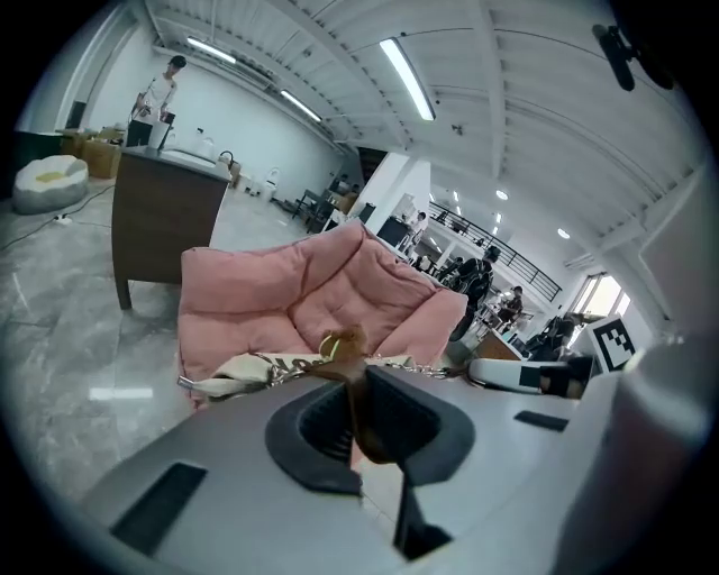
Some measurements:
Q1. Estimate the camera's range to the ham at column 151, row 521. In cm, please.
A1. No ham in view, so I can't say.

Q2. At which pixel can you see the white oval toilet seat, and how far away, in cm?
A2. I can't spot any white oval toilet seat.

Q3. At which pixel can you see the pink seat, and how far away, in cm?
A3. column 315, row 295, 65 cm

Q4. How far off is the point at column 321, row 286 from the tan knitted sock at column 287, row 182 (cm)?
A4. I can't see the tan knitted sock here.

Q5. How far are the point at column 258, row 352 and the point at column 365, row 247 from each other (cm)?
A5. I get 56 cm.

